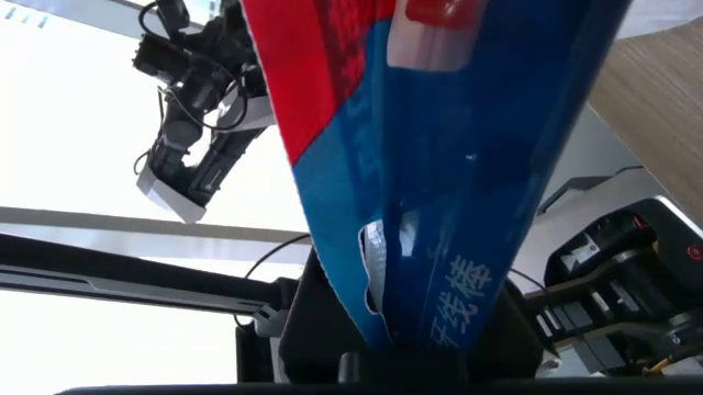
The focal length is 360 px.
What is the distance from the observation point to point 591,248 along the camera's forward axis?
95.3 centimetres

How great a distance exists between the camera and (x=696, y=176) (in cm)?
29.1

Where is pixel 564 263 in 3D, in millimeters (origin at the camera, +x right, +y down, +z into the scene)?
(594, 188, 991)

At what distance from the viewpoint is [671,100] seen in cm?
31.3

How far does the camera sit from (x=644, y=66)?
33.4 centimetres

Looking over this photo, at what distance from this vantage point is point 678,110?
1.010 feet

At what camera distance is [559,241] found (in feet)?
3.437

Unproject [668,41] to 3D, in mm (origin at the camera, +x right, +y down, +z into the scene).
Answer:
(287, -140, 321)

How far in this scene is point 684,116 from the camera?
11.92 inches

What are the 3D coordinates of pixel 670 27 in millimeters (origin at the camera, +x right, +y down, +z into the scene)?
(279, -146, 311)

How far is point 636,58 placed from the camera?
342 mm

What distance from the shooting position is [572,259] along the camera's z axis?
97.8 cm
